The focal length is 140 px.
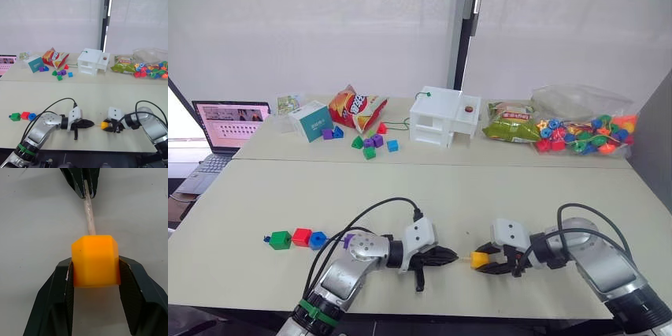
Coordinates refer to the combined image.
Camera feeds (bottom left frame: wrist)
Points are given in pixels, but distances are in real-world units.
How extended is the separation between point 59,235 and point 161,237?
0.08 metres

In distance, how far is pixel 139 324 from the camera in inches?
2.56

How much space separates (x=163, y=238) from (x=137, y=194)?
0.04m

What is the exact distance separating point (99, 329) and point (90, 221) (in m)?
0.07

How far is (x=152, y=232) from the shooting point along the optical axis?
0.11 m

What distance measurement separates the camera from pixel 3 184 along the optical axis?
0.420 ft

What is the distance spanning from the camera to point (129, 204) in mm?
116

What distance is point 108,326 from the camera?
8.1cm

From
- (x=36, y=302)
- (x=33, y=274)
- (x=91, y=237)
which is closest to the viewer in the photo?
(x=36, y=302)

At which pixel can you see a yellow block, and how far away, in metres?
[94, 260], 0.078 metres

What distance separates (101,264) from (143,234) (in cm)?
5.2

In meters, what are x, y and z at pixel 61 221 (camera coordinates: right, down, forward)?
(-0.019, -0.025, 0.113)

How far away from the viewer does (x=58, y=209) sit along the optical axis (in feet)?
0.38

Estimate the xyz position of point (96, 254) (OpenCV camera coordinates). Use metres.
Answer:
(0.007, 0.001, 0.079)

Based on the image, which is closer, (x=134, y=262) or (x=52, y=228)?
(x=134, y=262)

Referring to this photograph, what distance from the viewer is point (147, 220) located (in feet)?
0.36

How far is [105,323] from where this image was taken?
0.08 meters

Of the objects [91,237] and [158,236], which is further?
[158,236]
